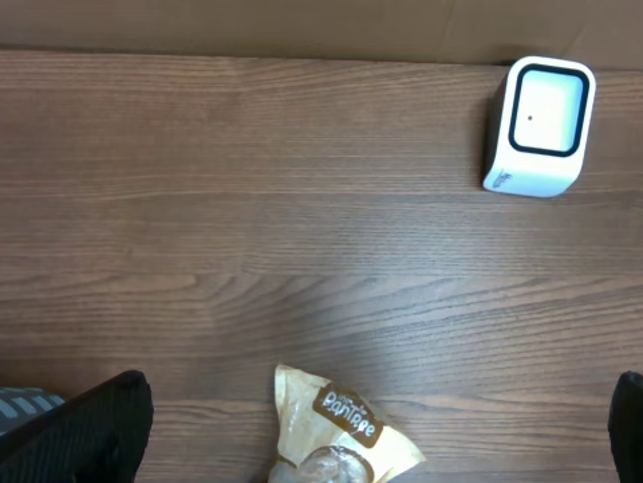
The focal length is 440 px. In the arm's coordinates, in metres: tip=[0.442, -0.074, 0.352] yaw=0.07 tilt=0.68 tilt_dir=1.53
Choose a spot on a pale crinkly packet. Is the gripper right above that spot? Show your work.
Pale crinkly packet: at (340, 447)
Going straight down, the gripper lands at: (341, 352)
Gap right in the image ≈ 0.001 m
Gap up in the image ≈ -0.080 m
Image right, in the arm's axes = (cos(yaw), sin(yaw)) = (cos(0.07), sin(0.07)) = (0.998, 0.070)
Image up, in the arm's axes = (-sin(yaw), cos(yaw)) = (-0.070, 0.998)
Move = gap right * image right + gap up * image up = 0.001 * (0.998, 0.070) + (-0.080) * (-0.070, 0.998) = (0.007, -0.080) m
Target = tip + move = (0.442, -0.074) + (0.007, -0.080) = (0.449, -0.154) m
Length of the move = sqrt(0.007^2 + (-0.080)^2) = 0.080 m
Lined up (within 0.02 m)? 0.080 >= 0.02, so no
